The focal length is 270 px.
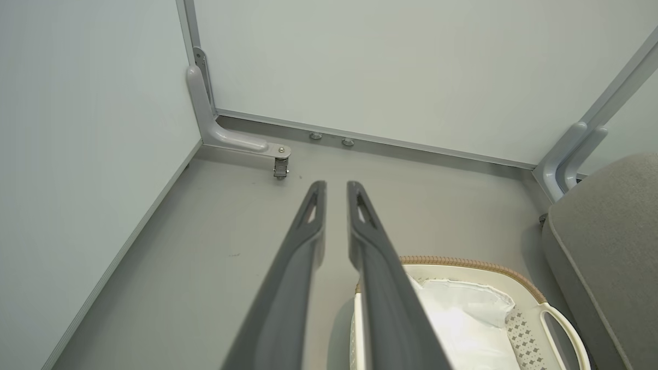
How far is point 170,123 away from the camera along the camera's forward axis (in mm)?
537

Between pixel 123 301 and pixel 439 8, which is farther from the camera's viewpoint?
pixel 439 8

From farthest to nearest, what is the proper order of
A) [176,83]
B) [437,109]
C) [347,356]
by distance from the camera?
1. [437,109]
2. [176,83]
3. [347,356]

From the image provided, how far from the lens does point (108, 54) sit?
0.353m

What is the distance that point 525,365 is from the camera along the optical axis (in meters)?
0.405

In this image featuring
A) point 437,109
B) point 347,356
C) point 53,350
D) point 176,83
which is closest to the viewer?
point 53,350

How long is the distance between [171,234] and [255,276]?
219 millimetres

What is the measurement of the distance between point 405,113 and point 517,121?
301 millimetres

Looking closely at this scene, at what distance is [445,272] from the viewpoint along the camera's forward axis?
1.500 feet

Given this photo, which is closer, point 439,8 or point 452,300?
point 452,300

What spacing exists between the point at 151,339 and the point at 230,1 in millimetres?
699

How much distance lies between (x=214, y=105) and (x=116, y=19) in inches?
17.00

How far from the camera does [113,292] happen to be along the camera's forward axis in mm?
474

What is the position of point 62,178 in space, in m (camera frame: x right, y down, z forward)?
(-0.326, -0.008, 0.311)

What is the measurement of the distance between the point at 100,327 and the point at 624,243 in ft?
2.986

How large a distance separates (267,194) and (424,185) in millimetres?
461

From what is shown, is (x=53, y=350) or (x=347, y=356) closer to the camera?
(x=53, y=350)

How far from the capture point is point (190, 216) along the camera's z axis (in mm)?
621

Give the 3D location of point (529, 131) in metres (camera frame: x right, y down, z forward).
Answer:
(0.559, -0.149, 0.731)

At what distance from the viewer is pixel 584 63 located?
592 millimetres

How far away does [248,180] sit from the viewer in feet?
2.390

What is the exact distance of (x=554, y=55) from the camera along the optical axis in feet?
1.935

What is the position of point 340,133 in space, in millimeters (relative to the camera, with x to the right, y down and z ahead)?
(35, -154, 809)
